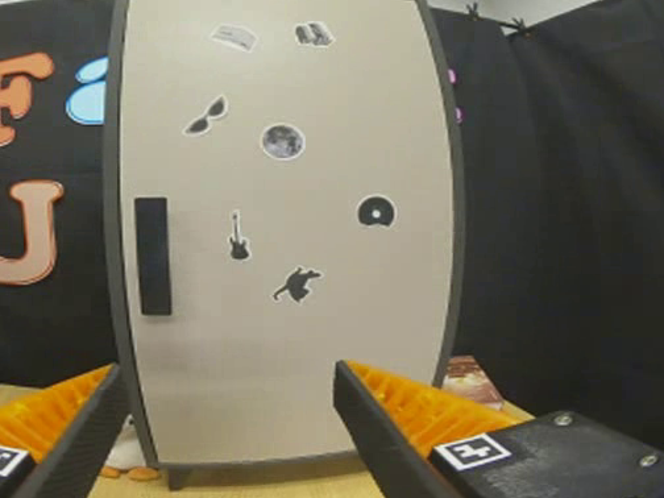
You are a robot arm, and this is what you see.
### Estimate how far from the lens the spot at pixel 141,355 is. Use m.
Approximately 0.383 m

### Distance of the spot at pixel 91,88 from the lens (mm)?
Approximately 729 mm

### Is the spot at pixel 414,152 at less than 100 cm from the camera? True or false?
True

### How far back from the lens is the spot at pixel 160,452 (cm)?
Approximately 41.4 cm

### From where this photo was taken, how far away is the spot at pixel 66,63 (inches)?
Approximately 27.3 in

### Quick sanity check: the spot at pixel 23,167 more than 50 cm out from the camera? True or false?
True

